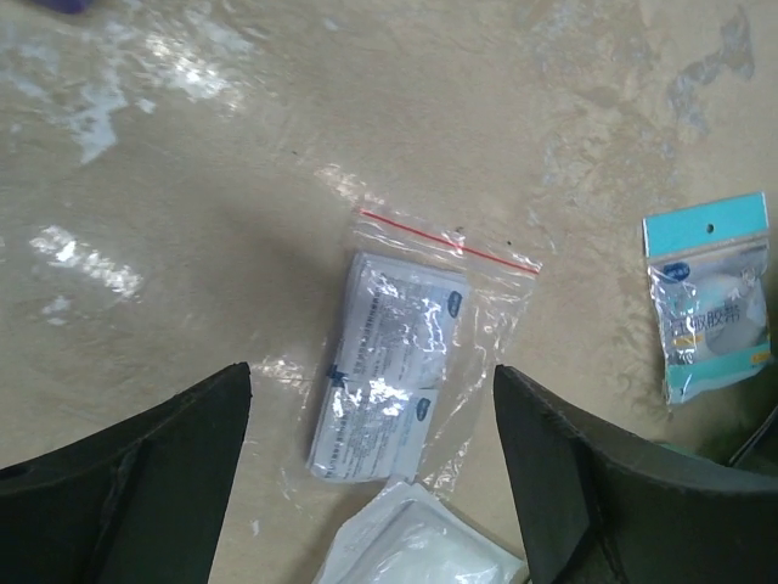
| hand lateral shift for the packet seen at <706, 250> (millimetres; use signs: + is right) | 169 |
| the packet seen at <706, 250> forward separation from the fingertips along the gripper's axis (millimetres) | 97 |
